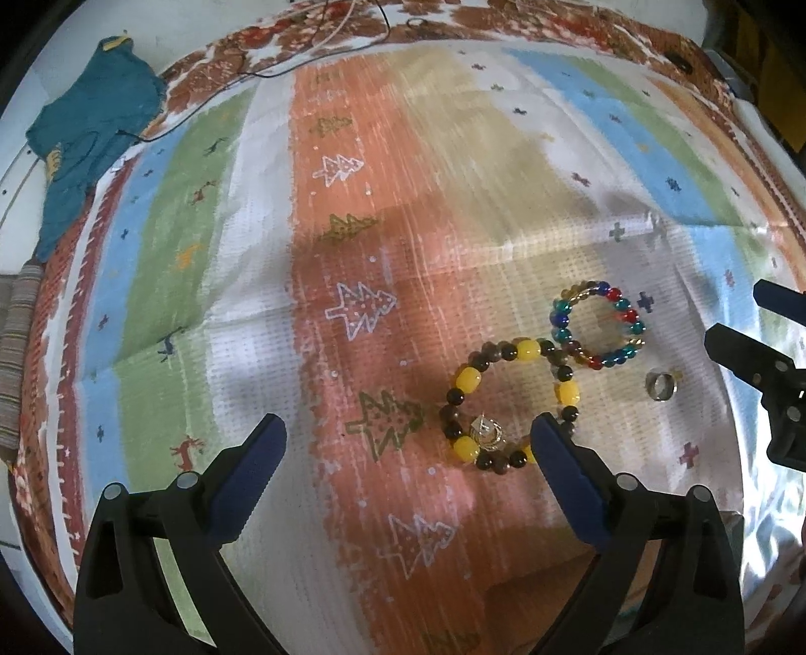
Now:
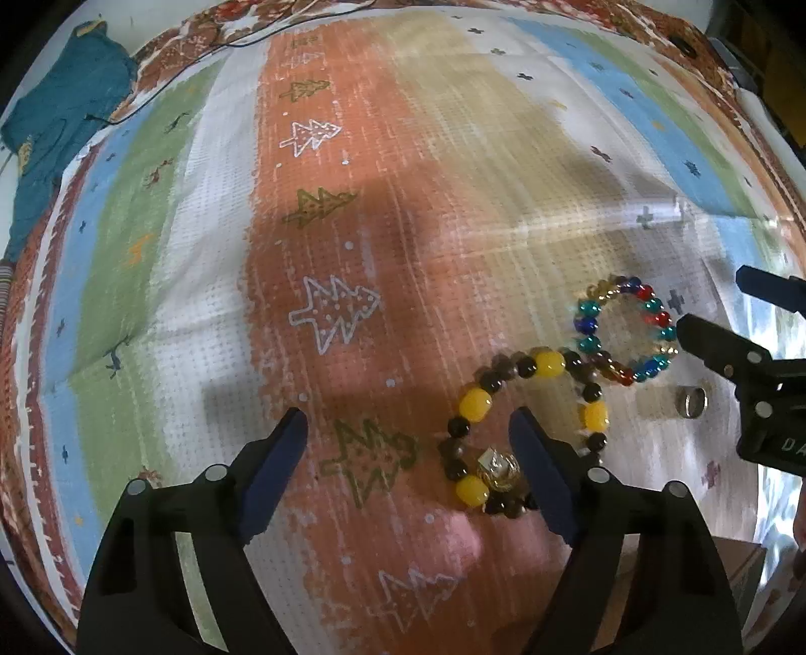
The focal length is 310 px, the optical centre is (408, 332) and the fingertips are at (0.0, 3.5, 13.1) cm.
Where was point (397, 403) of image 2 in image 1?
[408, 378]
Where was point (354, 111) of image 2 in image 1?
[374, 148]
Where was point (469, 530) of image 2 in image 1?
[464, 483]
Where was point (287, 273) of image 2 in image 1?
[324, 279]
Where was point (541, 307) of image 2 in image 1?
[522, 306]
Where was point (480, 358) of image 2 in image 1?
[472, 345]
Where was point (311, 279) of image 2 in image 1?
[343, 285]
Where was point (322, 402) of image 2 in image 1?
[349, 377]
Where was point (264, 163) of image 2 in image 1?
[300, 190]
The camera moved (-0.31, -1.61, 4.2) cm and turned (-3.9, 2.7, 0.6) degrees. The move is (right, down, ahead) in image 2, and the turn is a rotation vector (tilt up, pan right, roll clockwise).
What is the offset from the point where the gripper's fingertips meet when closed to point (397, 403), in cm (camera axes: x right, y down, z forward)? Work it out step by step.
Match in image 1: (408, 378)
Lens distortion: small
With the camera's turn undone = (408, 378) rotated by (3.9, -2.7, -0.6) degrees = (394, 357)
Parallax in y = 357 - 403 = -46 px
Pixels from centre = 357 - 332 = 25 px
Depth = (focal length * move down - pixels from centre * move ahead) / parallax = (310 * (-1.61) - 25 * 4.2) / (-46) = (-499.1 - 105) / (-46) = -604.1 / (-46) = 13.1 cm
Right of the camera = (x - centre x) * depth / focal length = (397 - 408) * 13.1 / 310 = -0.5 cm
Down from the camera = (y - centre y) * depth / focal length = (403 - 332) * 13.1 / 310 = 3.0 cm
Offset = (right, down, depth) - fingertips = (-0.5, 3.0, 13.1) - (0.0, 3.5, 13.1) = (-0.5, -0.5, 0.0) cm
If I closed now, would that point be between the fingertips? yes
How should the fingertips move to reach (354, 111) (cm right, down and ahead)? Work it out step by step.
Match in image 1: (374, 148)
Lens distortion: too large to triangulate
Estimated depth ≈ 17.5 cm
Right of the camera ≈ -3.8 cm
Down from the camera ≈ -15.5 cm
Offset = (right, down, depth) - fingertips = (-3.8, -15.5, 17.5) - (0.0, 3.5, 13.1) = (-3.8, -19.0, 4.4) cm
If I closed now, would that point be between the fingertips? no
